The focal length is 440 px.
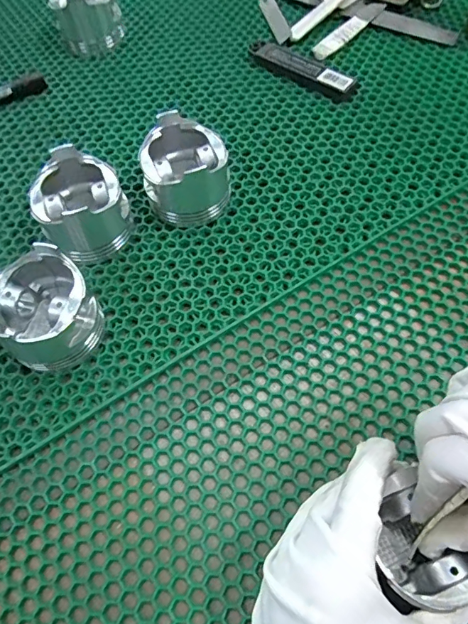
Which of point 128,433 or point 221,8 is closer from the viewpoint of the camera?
point 128,433

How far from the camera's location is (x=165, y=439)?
29.9 centimetres

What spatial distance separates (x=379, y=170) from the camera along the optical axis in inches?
16.39

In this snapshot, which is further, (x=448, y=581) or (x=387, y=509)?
(x=387, y=509)

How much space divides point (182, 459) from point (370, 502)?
0.131 m

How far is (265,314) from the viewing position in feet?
1.140

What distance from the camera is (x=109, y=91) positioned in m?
0.496

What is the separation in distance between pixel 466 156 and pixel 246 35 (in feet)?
0.928

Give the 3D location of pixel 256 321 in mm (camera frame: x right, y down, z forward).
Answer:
(18, 8, 344)

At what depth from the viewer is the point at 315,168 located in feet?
1.380

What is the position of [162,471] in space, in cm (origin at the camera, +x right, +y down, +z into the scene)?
(-4.8, 10.7, 28.8)

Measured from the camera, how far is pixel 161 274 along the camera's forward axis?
0.367 meters

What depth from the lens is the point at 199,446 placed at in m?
0.296

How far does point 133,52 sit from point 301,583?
1.809ft

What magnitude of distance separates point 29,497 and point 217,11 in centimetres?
56.9

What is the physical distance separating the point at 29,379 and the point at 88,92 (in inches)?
12.96

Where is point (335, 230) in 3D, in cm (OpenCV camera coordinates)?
(8.6, -6.7, 38.4)

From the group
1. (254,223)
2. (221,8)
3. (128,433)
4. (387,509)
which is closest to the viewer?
(387,509)

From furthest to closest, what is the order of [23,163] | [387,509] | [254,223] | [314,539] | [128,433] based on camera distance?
[23,163]
[254,223]
[128,433]
[387,509]
[314,539]

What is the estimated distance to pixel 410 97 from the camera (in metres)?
0.461

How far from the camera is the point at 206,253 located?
378mm

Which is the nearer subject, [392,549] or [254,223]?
[392,549]

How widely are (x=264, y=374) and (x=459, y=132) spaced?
30.7cm
